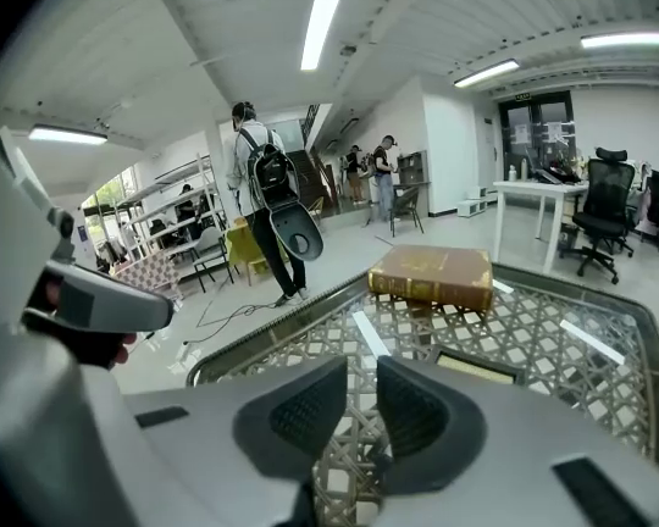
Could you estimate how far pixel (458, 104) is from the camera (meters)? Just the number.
2.49
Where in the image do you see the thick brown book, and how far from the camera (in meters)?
(435, 275), 0.28 m
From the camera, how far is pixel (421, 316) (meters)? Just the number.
0.28
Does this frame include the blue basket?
no
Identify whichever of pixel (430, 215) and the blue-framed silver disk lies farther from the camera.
not in frame
